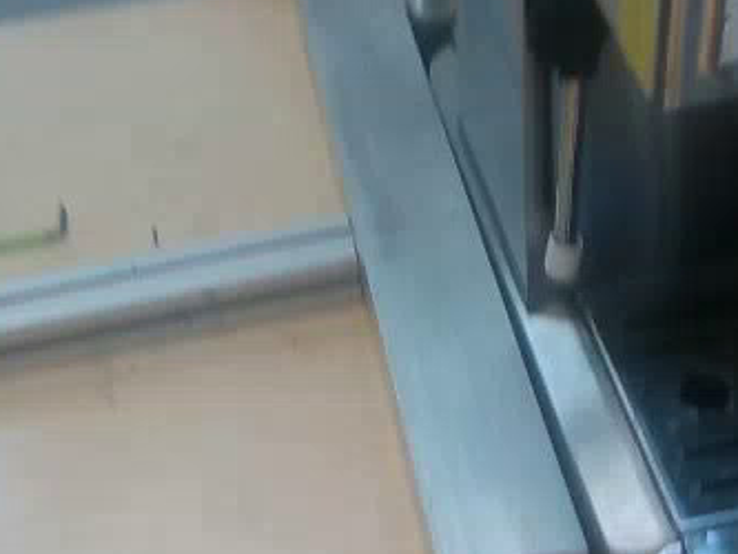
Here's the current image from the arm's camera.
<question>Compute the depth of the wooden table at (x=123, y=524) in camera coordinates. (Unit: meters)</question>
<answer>Approx. 0.534 metres.</answer>
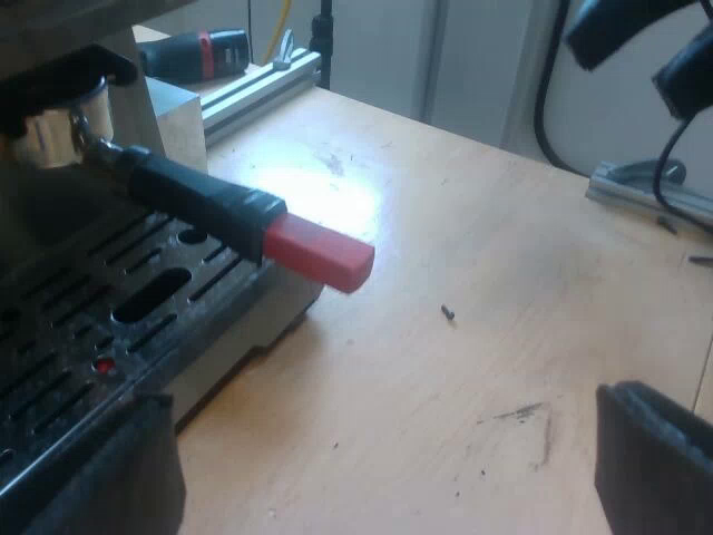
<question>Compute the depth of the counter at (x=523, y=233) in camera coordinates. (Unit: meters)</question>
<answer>Approx. 0.578 metres.</answer>
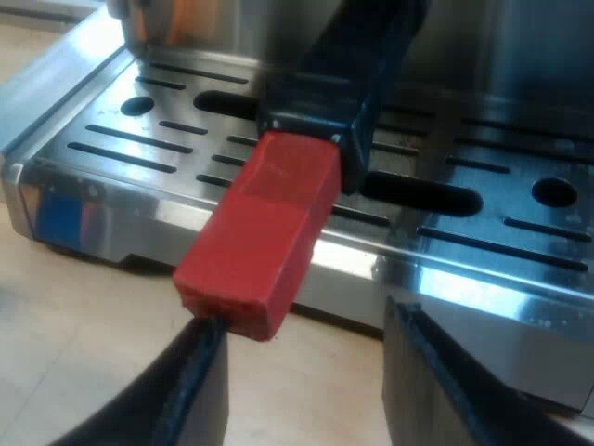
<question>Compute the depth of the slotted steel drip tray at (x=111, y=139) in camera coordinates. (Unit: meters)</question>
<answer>Approx. 0.320 metres.</answer>
